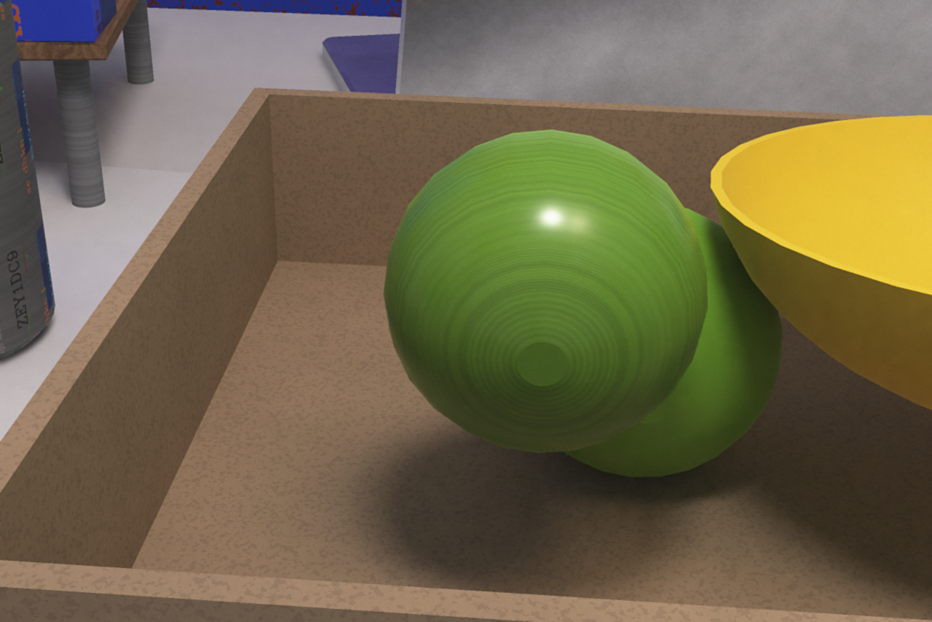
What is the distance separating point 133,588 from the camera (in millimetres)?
233

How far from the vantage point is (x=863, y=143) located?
0.42 meters

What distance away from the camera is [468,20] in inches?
21.93

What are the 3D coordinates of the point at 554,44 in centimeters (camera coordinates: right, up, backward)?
(4.1, 12.2, -57.7)

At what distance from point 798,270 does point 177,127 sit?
17.82 inches

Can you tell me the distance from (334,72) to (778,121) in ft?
1.13

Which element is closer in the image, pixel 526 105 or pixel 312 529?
pixel 312 529

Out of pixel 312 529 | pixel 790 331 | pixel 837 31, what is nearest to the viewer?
pixel 312 529

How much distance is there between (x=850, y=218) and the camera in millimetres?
411

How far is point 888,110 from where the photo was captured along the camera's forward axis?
25.95 inches

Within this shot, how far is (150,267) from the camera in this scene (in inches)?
13.89

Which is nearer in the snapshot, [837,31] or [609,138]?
[609,138]

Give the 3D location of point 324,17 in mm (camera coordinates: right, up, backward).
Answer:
(-100, 206, -885)

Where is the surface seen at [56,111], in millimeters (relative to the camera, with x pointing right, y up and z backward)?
(-226, 110, -696)

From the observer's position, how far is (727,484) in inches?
15.37

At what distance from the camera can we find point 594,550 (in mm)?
360

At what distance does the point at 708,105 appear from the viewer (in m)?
0.63

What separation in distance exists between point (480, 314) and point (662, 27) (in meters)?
0.34

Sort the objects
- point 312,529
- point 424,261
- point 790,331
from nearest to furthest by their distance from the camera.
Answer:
point 424,261 < point 312,529 < point 790,331

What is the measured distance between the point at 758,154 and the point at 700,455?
97mm

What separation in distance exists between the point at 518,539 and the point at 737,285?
9.6 cm

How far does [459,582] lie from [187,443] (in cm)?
10.7
